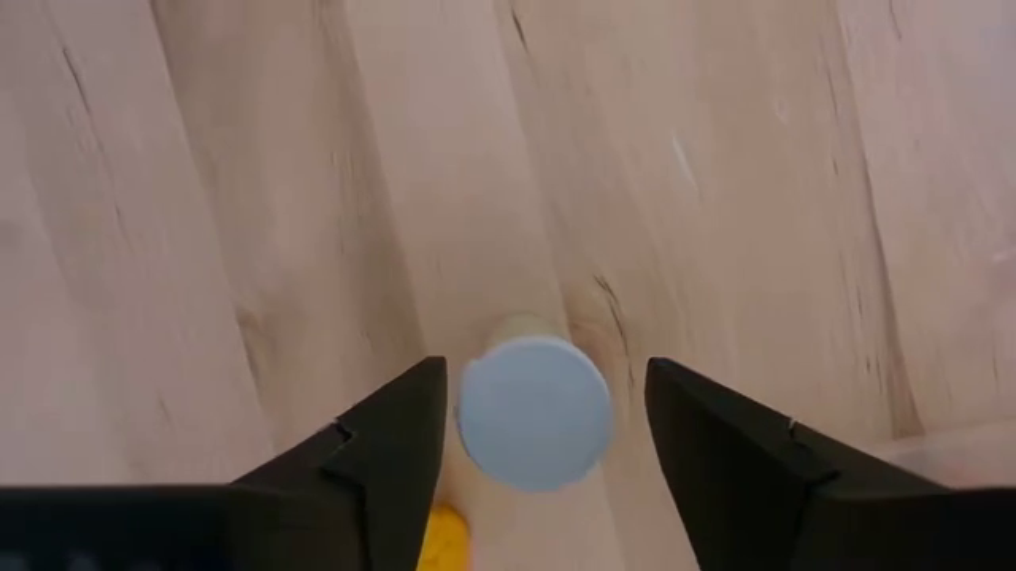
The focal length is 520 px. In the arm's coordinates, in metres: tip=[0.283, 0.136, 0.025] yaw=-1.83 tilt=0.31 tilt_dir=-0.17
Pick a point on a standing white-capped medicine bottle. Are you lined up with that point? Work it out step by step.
Standing white-capped medicine bottle: pixel (534, 413)
Spot straight below the gripper: (554, 376)
Error right in the picture ≈ -0.005 m
Error up in the picture ≈ -0.001 m
Picture right, in the arm's axes = (cos(yaw), sin(yaw)) = (cos(-1.83), sin(-1.83)) = (-0.256, -0.967)
Picture up, in the arm's axes = (-sin(yaw), cos(yaw)) = (0.967, -0.256)
Move = error right * picture right + error up * picture up = -0.005 * (-0.256, -0.967) + (-0.001) * (0.967, -0.256) = (0.000, 0.005) m
New position = tip + move = (0.283, 0.136) + (0.000, 0.005) = (0.283, 0.141) m
Length of the move = sqrt(0.000^2 + 0.005^2) = 0.005 m
Lined up (within 0.02 m)? 0.005 < 0.02, so yes
